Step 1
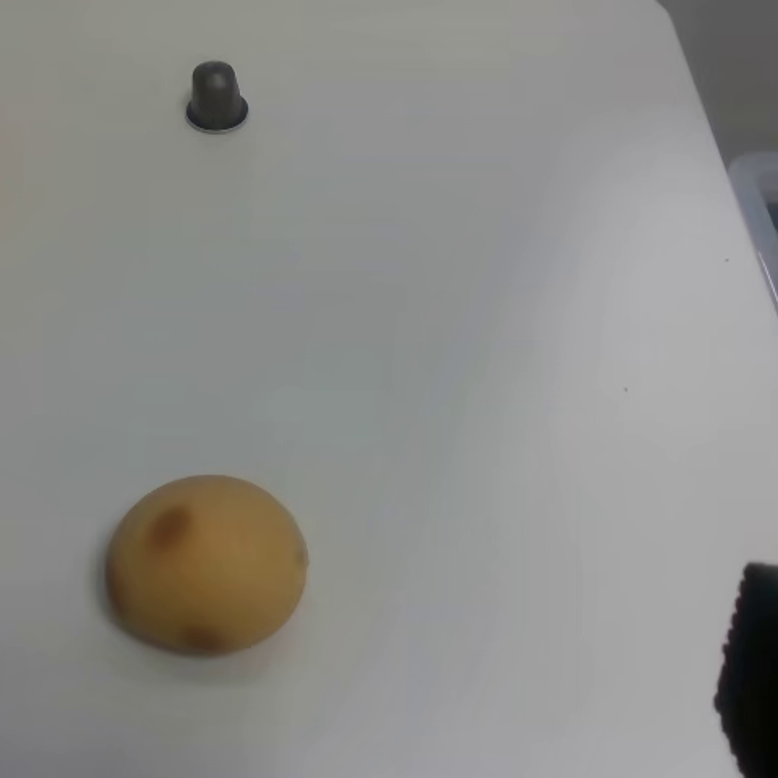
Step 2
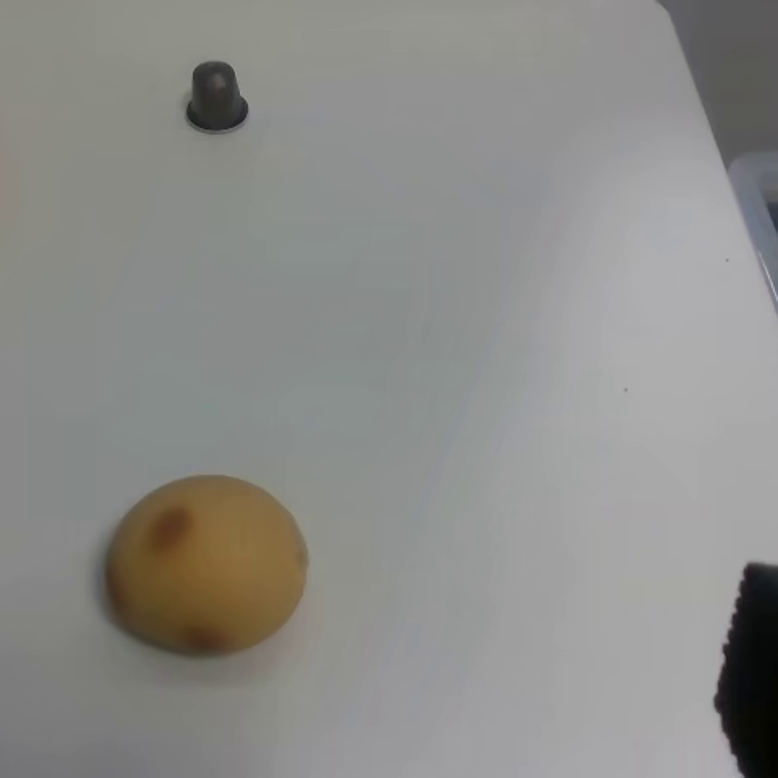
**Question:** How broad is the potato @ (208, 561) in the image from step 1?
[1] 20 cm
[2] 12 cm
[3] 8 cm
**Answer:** 3

